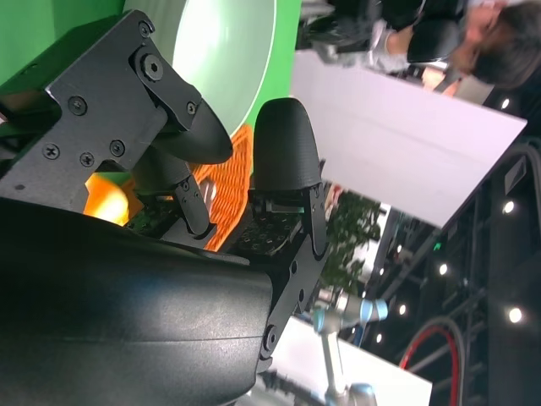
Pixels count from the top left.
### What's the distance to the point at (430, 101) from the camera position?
Approx. 2117 mm

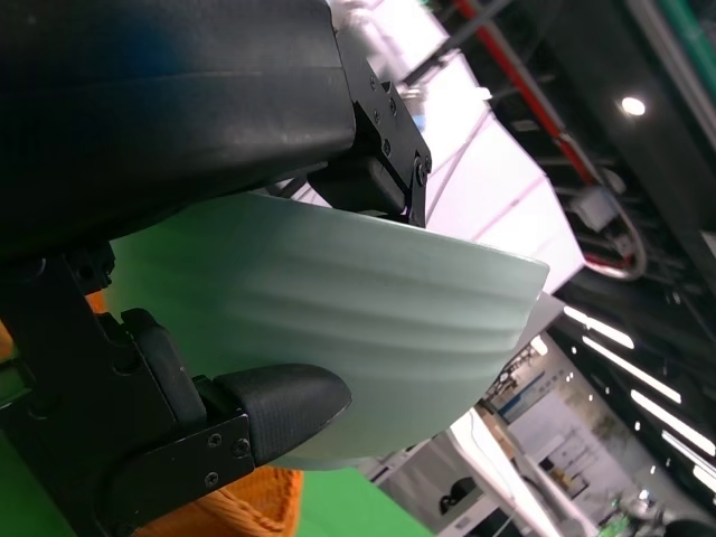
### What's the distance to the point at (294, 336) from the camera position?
Approx. 96 mm

